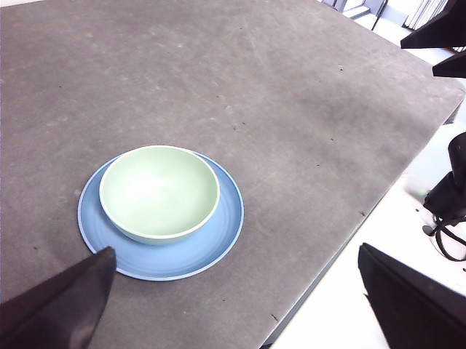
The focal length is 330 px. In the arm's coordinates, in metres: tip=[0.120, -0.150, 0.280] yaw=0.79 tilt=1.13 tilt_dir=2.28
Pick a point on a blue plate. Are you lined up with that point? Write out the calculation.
Blue plate: pixel (180, 259)
Where the gripper would land if lowered vertically: below the picture
Offset right in the picture: about -0.030 m
Offset up in the picture: about 0.137 m
Picture right, in the arm's axes = (cos(yaw), sin(yaw)) = (cos(0.79), sin(0.79)) = (0.704, 0.710)
Picture up, in the arm's axes = (-sin(yaw), cos(yaw)) = (-0.710, 0.704)
Move = offset right * picture right + offset up * picture up = -0.030 * (0.704, 0.710) + 0.137 * (-0.710, 0.704) = (-0.118, 0.075) m
New position = tip + move = (0.120, -0.150) + (-0.118, 0.075) = (0.002, -0.075) m
Distance to move = sqrt((-0.118)^2 + 0.075^2) = 0.140 m
Lined up (within 0.02 m)? 0.140 >= 0.02, so no
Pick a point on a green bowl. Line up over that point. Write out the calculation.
Green bowl: pixel (159, 190)
Where the gripper would land if lowered vertically: below the picture
Offset right in the picture: about -0.070 m
Offset up in the picture: about 0.230 m
Picture right, in the arm's axes = (cos(yaw), sin(yaw)) = (cos(0.79), sin(0.79)) = (0.704, 0.710)
Picture up, in the arm's axes = (-sin(yaw), cos(yaw)) = (-0.710, 0.704)
Move = offset right * picture right + offset up * picture up = -0.070 * (0.704, 0.710) + 0.230 * (-0.710, 0.704) = (-0.213, 0.112) m
New position = tip + move = (0.120, -0.150) + (-0.213, 0.112) = (-0.093, -0.038) m
Distance to move = sqrt((-0.213)^2 + 0.112^2) = 0.241 m
Lined up already (within 0.02 m)? 0.241 >= 0.02, so no
